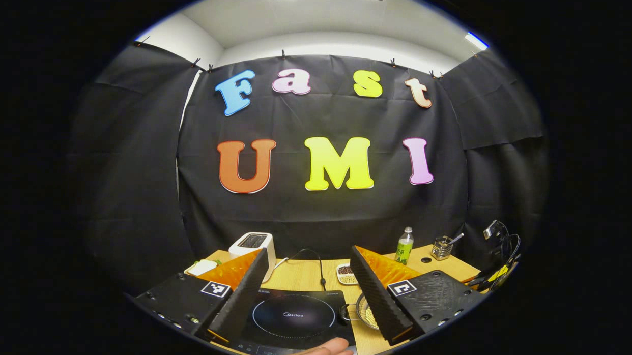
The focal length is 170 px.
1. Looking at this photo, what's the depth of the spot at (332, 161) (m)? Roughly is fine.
The camera sees the spot at (332, 161) at a depth of 0.80 metres.
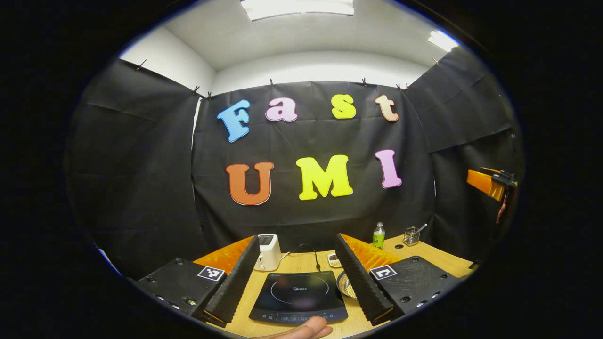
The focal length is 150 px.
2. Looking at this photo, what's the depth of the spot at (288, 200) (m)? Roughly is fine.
The camera sees the spot at (288, 200) at a depth of 0.92 metres.
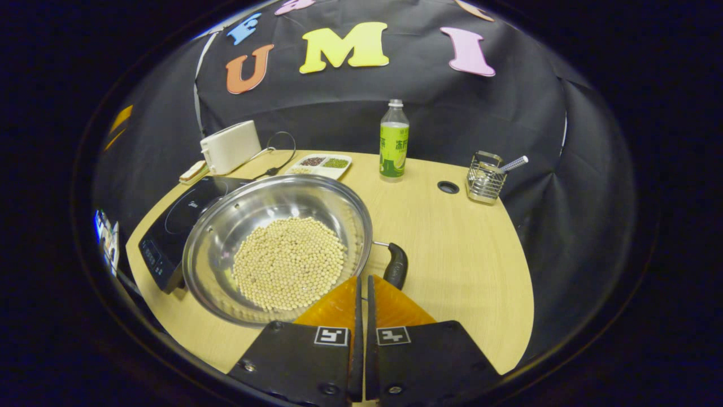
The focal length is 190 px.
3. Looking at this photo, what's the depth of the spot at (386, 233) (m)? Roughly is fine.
The camera sees the spot at (386, 233) at a depth of 0.30 metres.
